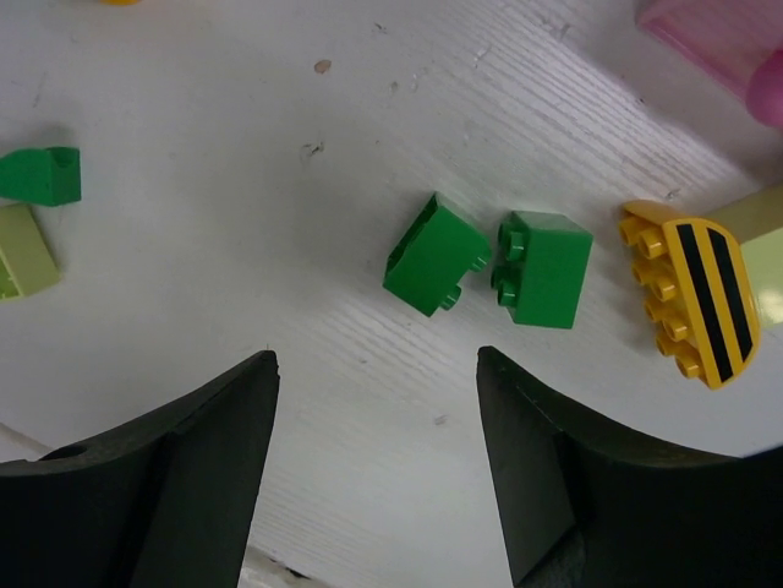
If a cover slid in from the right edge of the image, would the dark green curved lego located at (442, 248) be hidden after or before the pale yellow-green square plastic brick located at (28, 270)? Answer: before
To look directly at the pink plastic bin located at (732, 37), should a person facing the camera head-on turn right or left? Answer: left
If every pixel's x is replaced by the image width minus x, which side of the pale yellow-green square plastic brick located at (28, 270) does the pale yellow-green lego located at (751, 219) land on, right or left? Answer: left
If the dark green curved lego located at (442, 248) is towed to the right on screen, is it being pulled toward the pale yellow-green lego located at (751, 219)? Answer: yes
